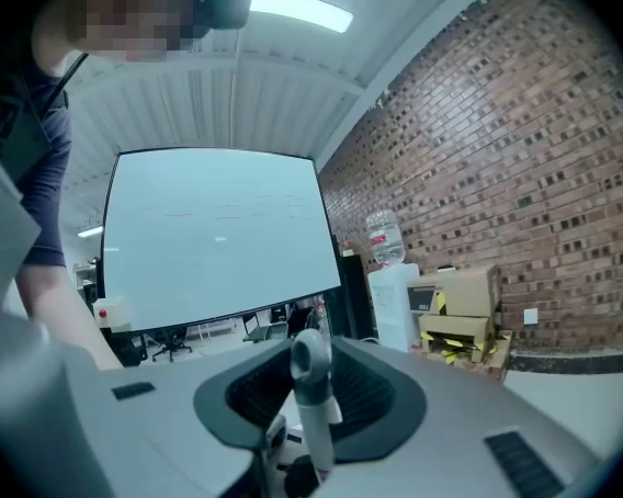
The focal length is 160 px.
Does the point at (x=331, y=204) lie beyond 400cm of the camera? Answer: nope
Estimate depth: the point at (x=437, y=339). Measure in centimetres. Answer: 73.4cm
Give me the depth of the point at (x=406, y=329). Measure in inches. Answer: 39.0in
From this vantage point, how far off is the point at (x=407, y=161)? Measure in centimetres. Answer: 119.0cm
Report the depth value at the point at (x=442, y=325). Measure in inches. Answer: 28.7in
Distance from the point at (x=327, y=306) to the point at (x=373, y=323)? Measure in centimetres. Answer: 59.1cm
